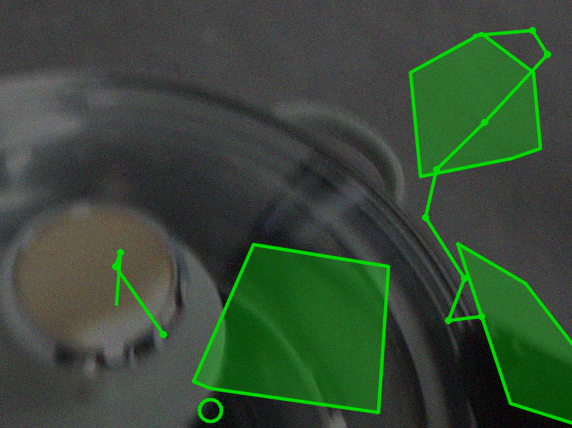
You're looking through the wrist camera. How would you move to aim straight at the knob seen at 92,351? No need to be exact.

Left by 3 cm, then down by 3 cm

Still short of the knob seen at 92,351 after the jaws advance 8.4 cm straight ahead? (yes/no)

No

